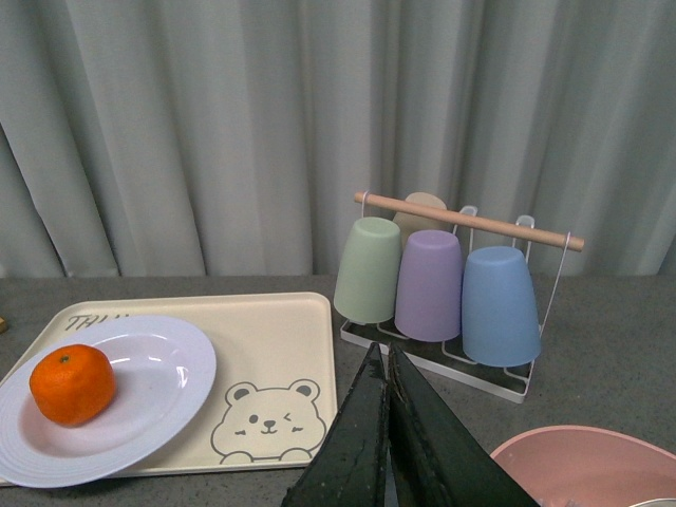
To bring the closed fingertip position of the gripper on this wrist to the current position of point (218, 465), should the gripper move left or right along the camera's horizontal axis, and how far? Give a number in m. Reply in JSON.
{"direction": "left", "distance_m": 0.118}

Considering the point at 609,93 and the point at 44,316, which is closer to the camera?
the point at 609,93

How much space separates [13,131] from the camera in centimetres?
53.6

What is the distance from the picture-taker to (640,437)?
41.5 cm

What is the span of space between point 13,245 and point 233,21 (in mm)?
486

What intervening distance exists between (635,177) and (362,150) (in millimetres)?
412

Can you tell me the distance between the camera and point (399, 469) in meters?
0.082

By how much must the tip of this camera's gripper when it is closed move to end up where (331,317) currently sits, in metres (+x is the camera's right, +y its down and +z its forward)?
(-0.018, 0.059, 0.487)

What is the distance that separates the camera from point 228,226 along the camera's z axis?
63.8 centimetres

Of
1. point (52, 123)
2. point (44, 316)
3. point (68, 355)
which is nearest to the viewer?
point (68, 355)

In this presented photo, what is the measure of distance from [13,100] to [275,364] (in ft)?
1.513

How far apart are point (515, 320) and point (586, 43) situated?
1.314 feet

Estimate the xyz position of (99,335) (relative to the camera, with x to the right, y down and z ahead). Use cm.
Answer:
(-29.0, 9.3, 50.7)

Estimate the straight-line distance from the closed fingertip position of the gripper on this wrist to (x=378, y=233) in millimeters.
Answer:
357

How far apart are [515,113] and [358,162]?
8.76 inches

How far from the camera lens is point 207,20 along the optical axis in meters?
0.492

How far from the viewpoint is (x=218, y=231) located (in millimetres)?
647

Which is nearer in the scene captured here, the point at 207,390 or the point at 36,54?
the point at 207,390

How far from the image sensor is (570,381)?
0.480 metres

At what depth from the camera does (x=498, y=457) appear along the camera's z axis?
0.285 metres

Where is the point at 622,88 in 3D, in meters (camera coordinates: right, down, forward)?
(0.367, -0.220, 0.538)

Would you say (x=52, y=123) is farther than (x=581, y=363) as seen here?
Yes

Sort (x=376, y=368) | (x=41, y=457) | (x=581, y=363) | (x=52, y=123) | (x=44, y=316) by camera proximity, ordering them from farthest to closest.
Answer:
(x=44, y=316) → (x=52, y=123) → (x=581, y=363) → (x=41, y=457) → (x=376, y=368)

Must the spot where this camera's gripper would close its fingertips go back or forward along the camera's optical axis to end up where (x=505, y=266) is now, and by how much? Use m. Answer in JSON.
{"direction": "forward", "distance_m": 0.291}

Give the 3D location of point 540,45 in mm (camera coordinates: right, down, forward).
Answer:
(252, -265, 520)

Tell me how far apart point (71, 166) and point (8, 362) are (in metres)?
0.265

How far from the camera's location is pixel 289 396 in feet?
1.498
